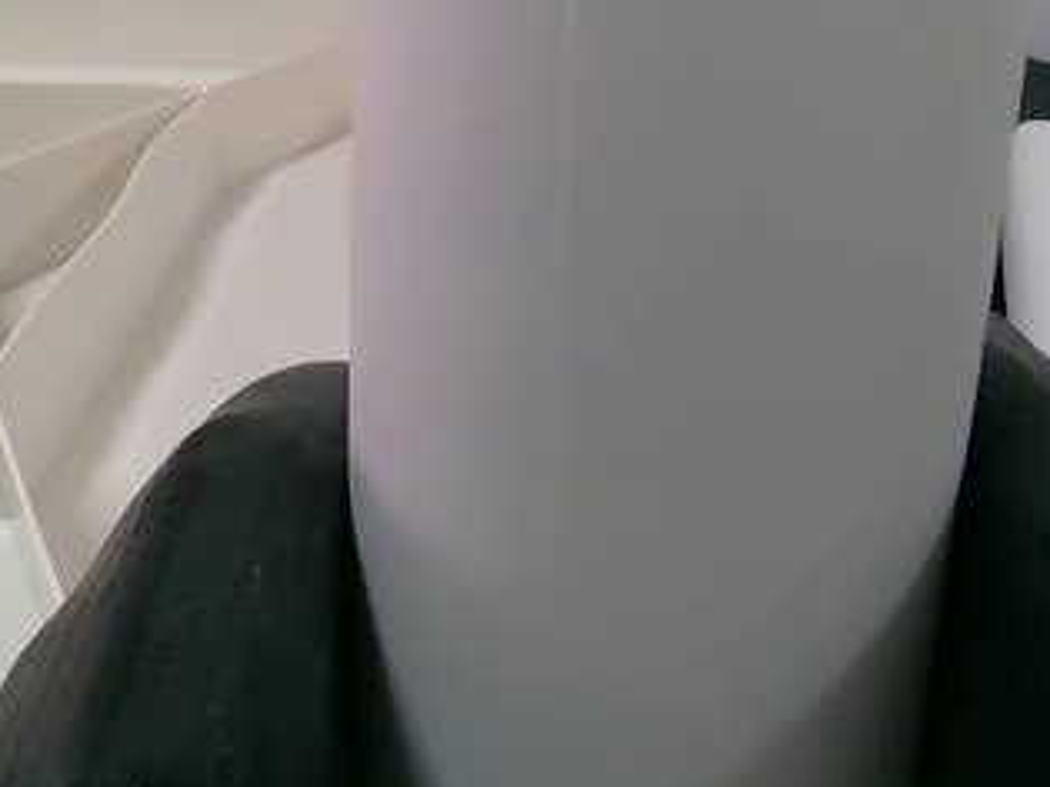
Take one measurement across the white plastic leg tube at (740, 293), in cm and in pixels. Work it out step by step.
Real span ≈ 3.1 cm
Endpoints: (356, 289), (983, 296)
Span in pixels = √((983 − 356)² + (296 − 289)²) = 627 px
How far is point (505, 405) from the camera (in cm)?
6.3
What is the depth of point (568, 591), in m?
0.064
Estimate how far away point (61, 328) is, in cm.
27.6
